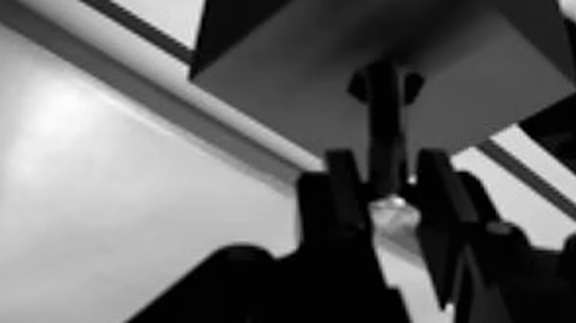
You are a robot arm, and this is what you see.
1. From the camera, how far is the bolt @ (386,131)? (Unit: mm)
181 millimetres.
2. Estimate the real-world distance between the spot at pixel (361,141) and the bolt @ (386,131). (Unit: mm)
32 millimetres.
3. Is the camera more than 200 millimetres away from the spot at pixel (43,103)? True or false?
True.
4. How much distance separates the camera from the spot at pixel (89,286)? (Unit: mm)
460 millimetres.
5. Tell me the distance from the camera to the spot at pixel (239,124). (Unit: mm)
330 millimetres.
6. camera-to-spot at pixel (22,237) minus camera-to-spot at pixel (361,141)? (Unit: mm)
201 millimetres.
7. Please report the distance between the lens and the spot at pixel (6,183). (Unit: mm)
365 millimetres.
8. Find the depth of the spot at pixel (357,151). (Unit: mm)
216 millimetres.
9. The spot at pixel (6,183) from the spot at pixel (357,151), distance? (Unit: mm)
221 millimetres.
